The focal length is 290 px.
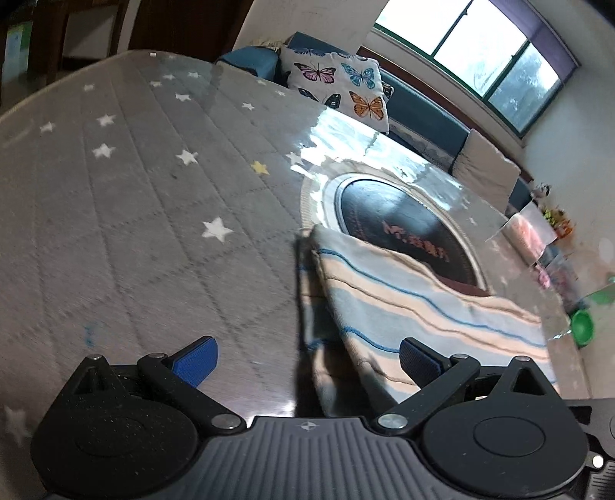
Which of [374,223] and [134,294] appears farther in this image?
[374,223]

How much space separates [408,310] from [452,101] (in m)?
2.688

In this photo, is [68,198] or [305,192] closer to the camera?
[68,198]

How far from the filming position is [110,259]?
6.17 inches

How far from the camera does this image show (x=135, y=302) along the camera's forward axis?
151 millimetres

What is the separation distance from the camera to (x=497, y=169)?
5.538ft

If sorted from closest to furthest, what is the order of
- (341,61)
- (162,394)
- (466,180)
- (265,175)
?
(162,394) → (265,175) → (341,61) → (466,180)

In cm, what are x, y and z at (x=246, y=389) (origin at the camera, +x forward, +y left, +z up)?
(15.3, 3.6, -6.9)

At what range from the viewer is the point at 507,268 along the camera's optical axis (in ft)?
1.494

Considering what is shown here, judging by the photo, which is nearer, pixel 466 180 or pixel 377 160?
pixel 377 160

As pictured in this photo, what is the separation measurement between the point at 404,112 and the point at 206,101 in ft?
5.602

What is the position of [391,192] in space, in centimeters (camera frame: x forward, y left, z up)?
(39.5, -12.0, 11.3)

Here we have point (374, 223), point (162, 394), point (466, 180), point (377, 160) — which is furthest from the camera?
point (466, 180)

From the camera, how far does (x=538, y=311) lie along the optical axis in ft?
1.405

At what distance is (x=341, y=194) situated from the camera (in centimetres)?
32.7

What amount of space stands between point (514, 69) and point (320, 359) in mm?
3295

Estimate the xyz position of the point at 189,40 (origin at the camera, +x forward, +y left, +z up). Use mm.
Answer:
(1469, 889, 1702)

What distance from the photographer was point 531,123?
2.122 m

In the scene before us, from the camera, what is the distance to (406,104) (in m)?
1.578

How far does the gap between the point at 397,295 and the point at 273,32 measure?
1.970 m

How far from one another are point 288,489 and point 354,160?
41.7 cm

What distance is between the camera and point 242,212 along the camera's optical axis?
0.235m

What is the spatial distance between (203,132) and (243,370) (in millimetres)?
261
